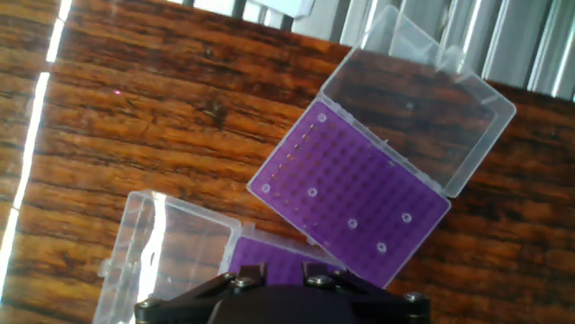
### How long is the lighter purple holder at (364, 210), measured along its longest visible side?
4.7 in.

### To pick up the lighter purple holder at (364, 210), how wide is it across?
3.1 in.

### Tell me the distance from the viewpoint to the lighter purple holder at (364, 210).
11.2 in.

